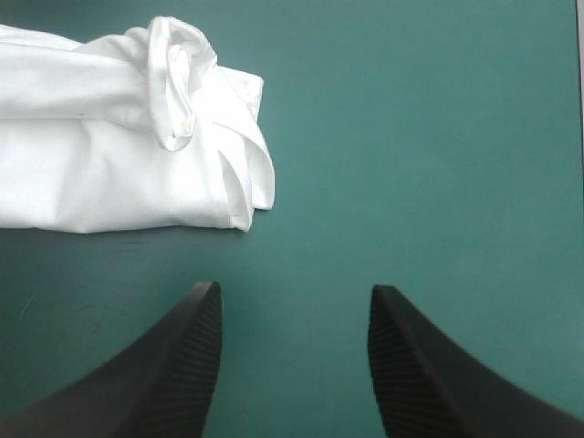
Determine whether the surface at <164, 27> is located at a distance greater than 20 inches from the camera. no
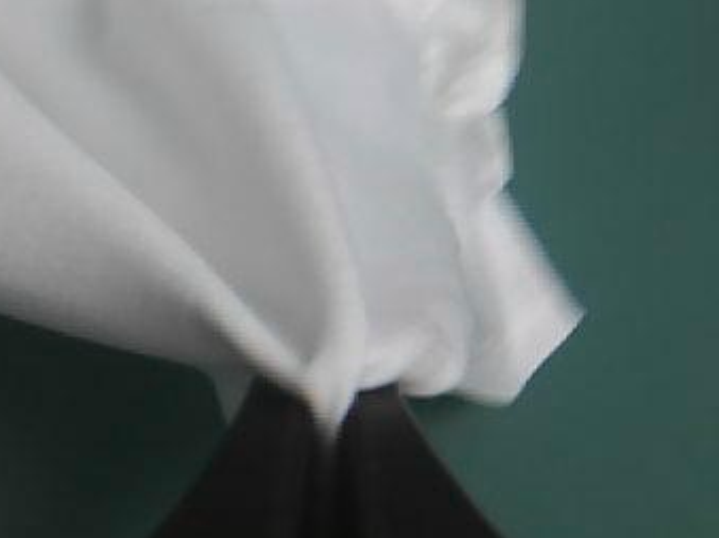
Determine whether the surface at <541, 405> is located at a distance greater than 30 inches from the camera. no
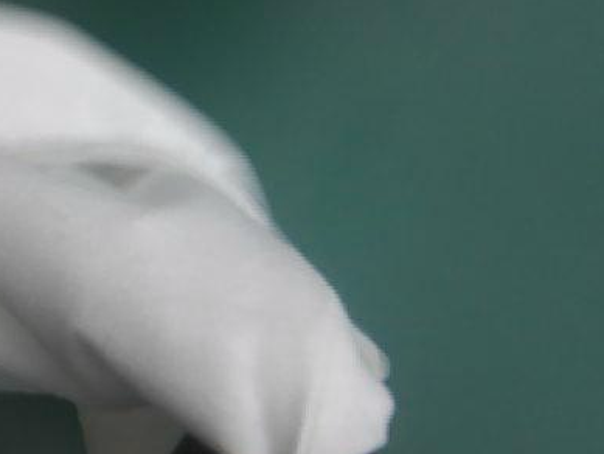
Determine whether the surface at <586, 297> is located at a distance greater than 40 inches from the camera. no
